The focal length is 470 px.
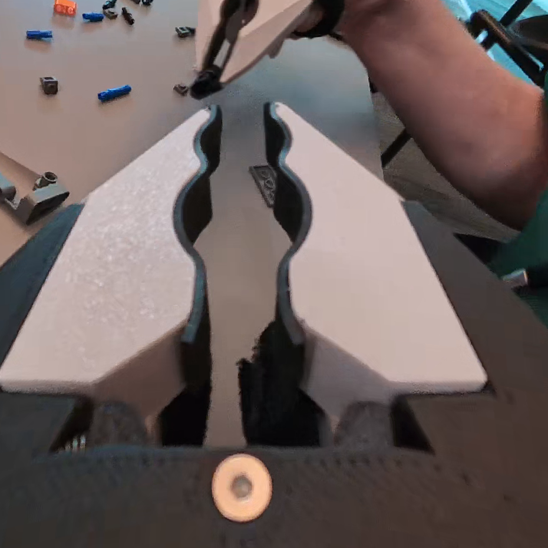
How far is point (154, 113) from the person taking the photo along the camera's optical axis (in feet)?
0.957

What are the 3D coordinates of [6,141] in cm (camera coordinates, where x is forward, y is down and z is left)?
(23.5, -7.1, 14.4)

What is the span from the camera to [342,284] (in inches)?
3.16

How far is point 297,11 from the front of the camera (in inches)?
8.58

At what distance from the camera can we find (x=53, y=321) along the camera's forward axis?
7.3cm

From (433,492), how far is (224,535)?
0.071 feet

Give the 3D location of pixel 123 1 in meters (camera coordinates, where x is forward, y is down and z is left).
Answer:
(0.334, -0.219, 0.123)

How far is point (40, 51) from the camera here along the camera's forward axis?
0.273 m

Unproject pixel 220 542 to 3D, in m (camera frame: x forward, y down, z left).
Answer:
(0.053, 0.024, 0.006)

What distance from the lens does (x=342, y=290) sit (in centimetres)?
7.9

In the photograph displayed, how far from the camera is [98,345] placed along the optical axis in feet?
0.231

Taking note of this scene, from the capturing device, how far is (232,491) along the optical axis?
0.059m

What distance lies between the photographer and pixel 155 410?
0.262ft
